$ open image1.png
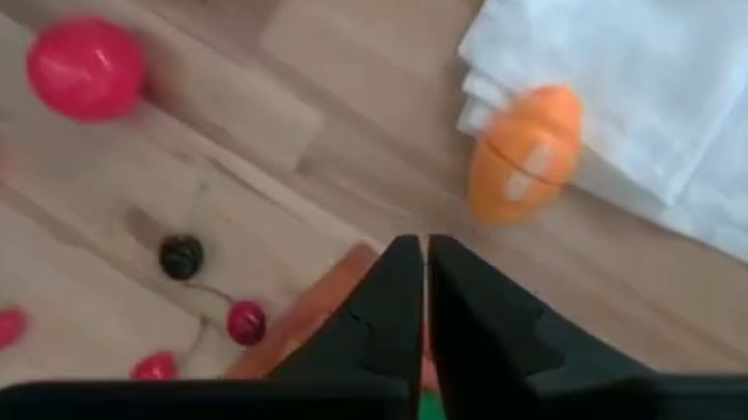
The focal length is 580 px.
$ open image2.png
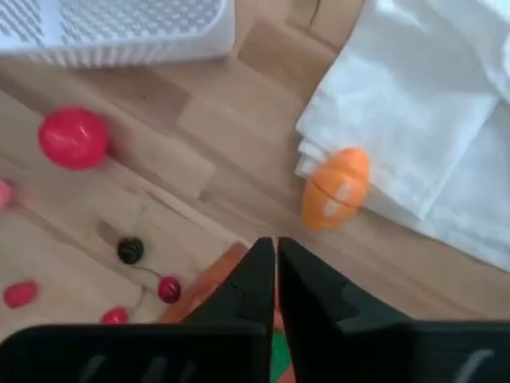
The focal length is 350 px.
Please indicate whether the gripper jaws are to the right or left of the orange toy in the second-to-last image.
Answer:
left
